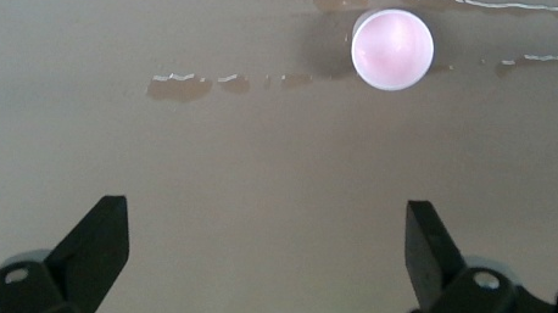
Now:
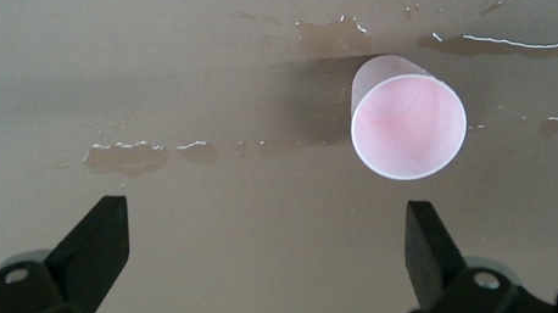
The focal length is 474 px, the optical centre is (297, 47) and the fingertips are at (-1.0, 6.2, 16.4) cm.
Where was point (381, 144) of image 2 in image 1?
[374, 70]
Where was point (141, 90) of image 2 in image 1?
[193, 34]
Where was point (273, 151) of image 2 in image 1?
[292, 84]
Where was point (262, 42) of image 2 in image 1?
out of view
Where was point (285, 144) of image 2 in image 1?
[302, 78]
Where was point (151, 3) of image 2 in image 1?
out of view
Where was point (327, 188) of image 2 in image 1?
[333, 114]
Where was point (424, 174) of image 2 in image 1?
[404, 87]
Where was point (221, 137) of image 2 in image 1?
[252, 71]
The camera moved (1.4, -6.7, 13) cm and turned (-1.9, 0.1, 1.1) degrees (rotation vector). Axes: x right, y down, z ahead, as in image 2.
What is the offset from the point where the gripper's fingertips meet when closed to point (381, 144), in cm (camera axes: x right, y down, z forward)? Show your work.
Match in image 1: (374, 70)
Lens distortion: small
Without the rotation = (374, 70) rotated by (1.9, -0.1, -1.1) degrees = (373, 53)
Parallax in y = 53 − 144 = -91 px
Pixels from centre = 53 − 47 = 6 px
Depth = (focal length × move down − pixels from centre × move ahead) / parallax = (474 × (-6.7) − 6 × 13) / (-91) = (-3175.8 − 78) / (-91) = -3253.8 / (-91) = 35.8 cm
Right of the camera = (x − centre x) × depth / focal length = (381 − 297) × 35.8 / 474 = 6.3 cm
Down from the camera = (y − centre y) × depth / focal length = (144 − 47) × 35.8 / 474 = 7.3 cm
From the fingertips = (right, down, depth) − fingertips = (6.3, 7.3, 35.8) − (-1.0, 6.2, 16.4) = (7.3, 1.1, 19.4) cm
Between the fingers? no
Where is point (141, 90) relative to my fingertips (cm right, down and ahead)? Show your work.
Match in image 1: (193, 34)
Lens distortion: small
Without the rotation = (193, 34) rotated by (1.9, -0.1, -1.1) degrees = (192, 20)
Parallax in y = 20 − 90 = -70 px
Pixels from centre = 20 − 47 = -27 px
Depth = (focal length × move down − pixels from centre × move ahead) / parallax = (474 × (-6.7) − (-27) × 13) / (-70) = (-3175.8 − (-351)) / (-70) = -2824.8 / (-70) = 40.4 cm
Right of the camera = (x − centre x) × depth / focal length = (141 − 297) × 40.4 / 474 = -13.3 cm
Down from the camera = (y − centre y) × depth / focal length = (90 − 47) × 40.4 / 474 = 3.7 cm
From the fingertips = (right, down, depth) − fingertips = (-13.3, 3.7, 40.4) − (-1.0, 6.2, 16.4) = (-12.3, -2.5, 24.0) cm
Between the fingers? no
